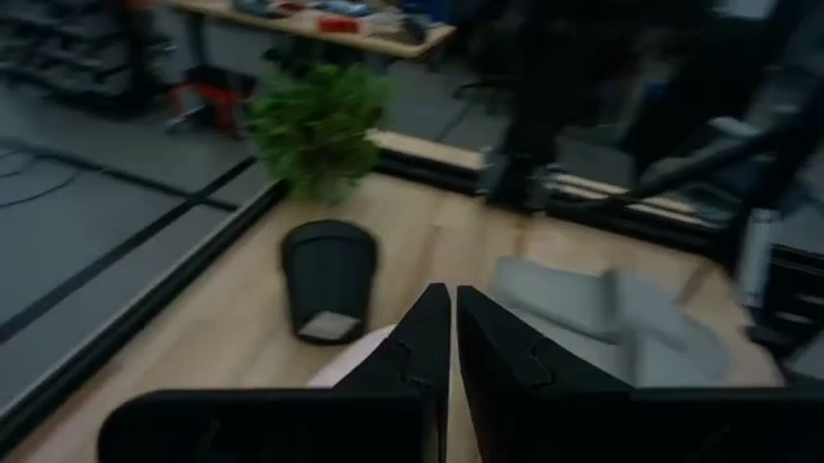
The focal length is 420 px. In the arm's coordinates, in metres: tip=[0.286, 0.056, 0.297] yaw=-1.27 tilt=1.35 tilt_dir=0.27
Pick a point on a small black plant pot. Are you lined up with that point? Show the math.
Small black plant pot: at (330, 278)
Where the gripper would land, going straight down: below the image
Error right in the image ≈ -0.068 m
Error up in the image ≈ 0.248 m
Image right, in the arm's axes = (cos(yaw), sin(yaw)) = (cos(-1.27), sin(-1.27)) = (0.296, -0.955)
Image up, in the arm's axes = (-sin(yaw), cos(yaw)) = (0.955, 0.296)
Move = error right × image right + error up × image up = -0.068 × (0.296, -0.955) + 0.248 × (0.955, 0.296) = (0.217, 0.138) m
Target = tip + move = (0.286, 0.056) + (0.217, 0.138) = (0.503, 0.194) m
Length of the move = √(0.217² + 0.138²) = 0.257 m
Lined up (within 0.02 m)? 0.257 ≥ 0.02, so no
